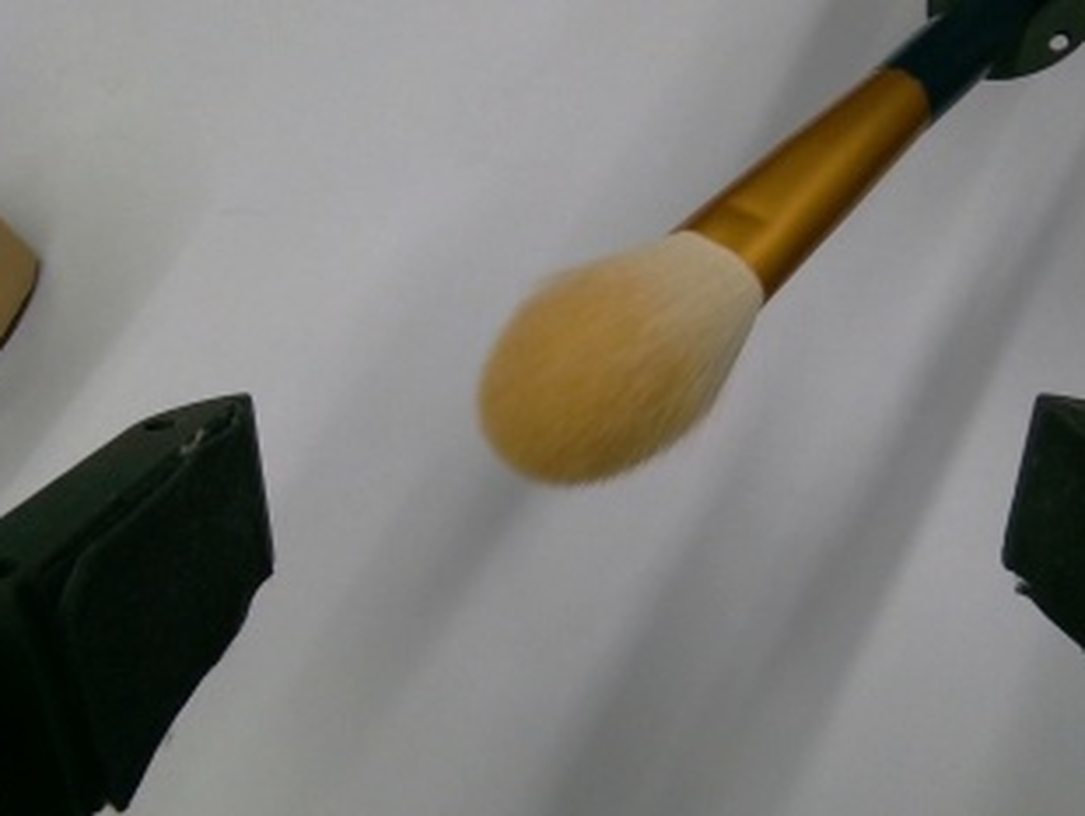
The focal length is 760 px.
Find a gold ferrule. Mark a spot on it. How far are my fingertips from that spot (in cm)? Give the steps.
Where the fingertips would meet: at (649, 470), depth ~ 11.4 cm
Gold ferrule: at (789, 201), depth ~ 10.3 cm
Ahead = object depth - fingertip depth = 10.3 - 11.4 = -1.1 cm
Right of the fingertips ~ 1.8 cm
Down from the fingertips ~ -3.7 cm
Straight-line distance = sqrt(ahead**2 + right**2 + down**2) = sqrt((-1.1)**2 + 1.8**2 + (-3.7)**2) = 4.3 cm
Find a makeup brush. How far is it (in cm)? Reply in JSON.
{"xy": [617, 344], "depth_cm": 9.3}
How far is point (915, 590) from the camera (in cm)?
17.9
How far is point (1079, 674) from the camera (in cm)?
17.1
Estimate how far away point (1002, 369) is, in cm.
19.2
